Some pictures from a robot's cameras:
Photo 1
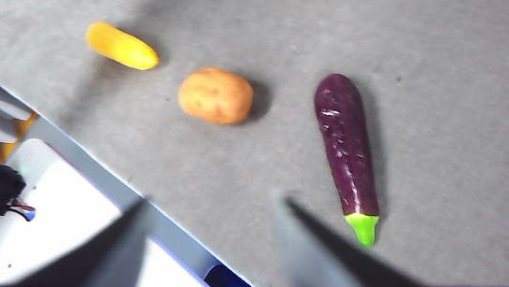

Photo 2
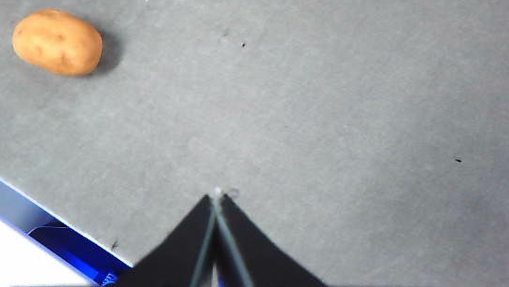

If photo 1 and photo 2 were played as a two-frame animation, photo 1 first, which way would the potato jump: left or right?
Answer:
Left
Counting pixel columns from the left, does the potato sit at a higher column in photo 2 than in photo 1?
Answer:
No
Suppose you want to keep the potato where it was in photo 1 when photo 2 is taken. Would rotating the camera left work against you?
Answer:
No
